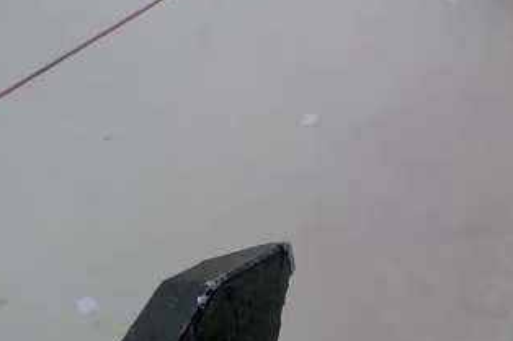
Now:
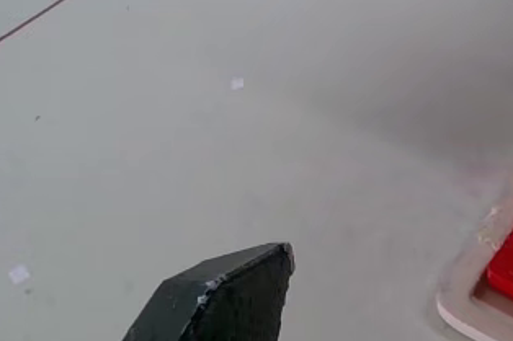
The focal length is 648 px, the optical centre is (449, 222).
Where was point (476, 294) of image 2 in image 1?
out of view
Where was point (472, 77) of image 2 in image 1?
out of view
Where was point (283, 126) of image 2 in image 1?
[355, 168]
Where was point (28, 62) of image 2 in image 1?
[97, 80]
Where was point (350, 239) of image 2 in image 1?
[423, 293]
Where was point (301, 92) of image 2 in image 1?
[373, 133]
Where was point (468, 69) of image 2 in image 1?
out of view
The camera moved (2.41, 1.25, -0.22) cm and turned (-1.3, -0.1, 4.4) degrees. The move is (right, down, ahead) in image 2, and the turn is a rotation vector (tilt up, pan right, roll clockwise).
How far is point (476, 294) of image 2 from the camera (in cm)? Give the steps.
Same point in image 1: out of view, so can't triangulate
Depth by eye ≈ 17.7 cm
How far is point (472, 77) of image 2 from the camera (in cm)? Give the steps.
Same point in image 1: out of view, so can't triangulate
Depth by eye ≈ 23.8 cm
